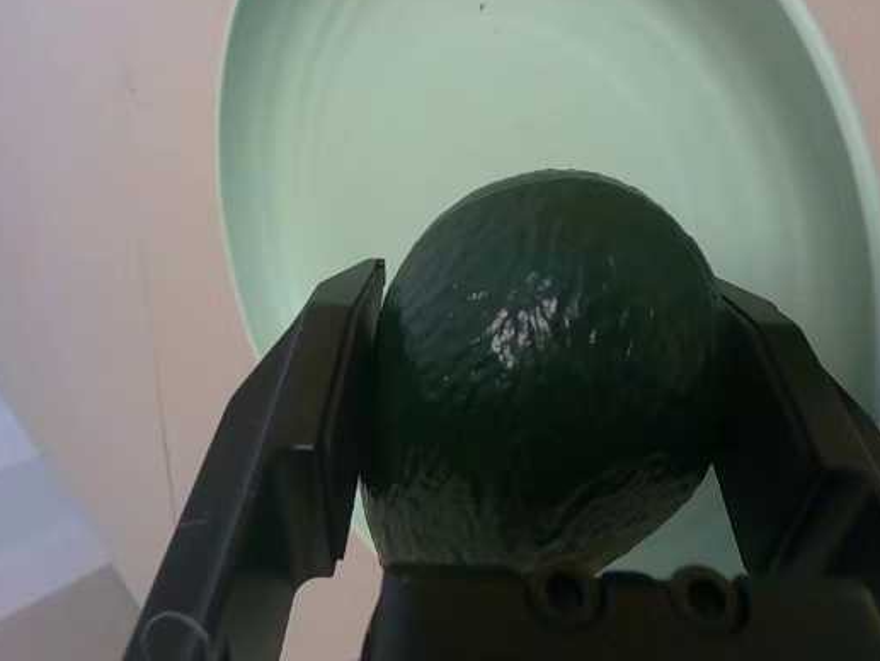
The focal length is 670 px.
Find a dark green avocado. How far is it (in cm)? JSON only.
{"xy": [550, 324], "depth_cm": 8.7}
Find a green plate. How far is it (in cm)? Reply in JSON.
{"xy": [467, 14], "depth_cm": 15.6}
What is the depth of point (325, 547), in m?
0.087
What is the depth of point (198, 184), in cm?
27.9
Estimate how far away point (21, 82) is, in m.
0.407
